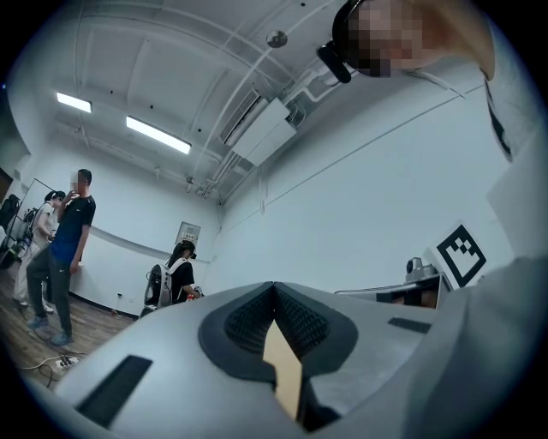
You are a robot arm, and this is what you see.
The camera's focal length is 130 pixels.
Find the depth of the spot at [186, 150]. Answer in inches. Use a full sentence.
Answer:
Along the camera's viewing axis, the spot at [186, 150] is 65.2 in out.
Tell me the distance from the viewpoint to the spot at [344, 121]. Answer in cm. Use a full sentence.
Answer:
The spot at [344, 121] lies at roughly 124.2 cm from the camera.
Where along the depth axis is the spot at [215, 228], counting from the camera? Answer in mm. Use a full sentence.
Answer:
Looking through the camera, the spot at [215, 228] is about 3053 mm away.
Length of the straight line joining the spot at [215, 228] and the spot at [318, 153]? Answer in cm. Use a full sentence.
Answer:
The 3D distance between the spot at [215, 228] and the spot at [318, 153] comes to 276.9 cm.
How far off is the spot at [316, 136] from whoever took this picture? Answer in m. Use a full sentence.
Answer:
The estimated depth of the spot at [316, 136] from the camera is 1.553 m.
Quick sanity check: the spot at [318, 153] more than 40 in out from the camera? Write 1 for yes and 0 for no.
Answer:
1
